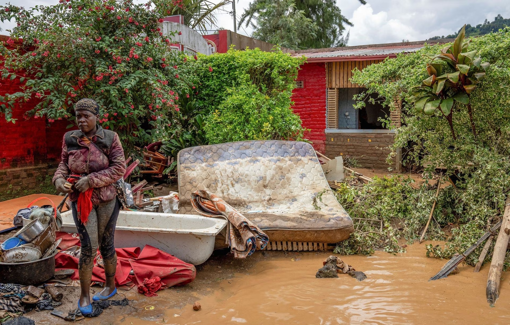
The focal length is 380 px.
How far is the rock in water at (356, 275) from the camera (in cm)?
448.0
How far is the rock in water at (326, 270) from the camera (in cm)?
448.0
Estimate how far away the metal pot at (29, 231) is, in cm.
403.1
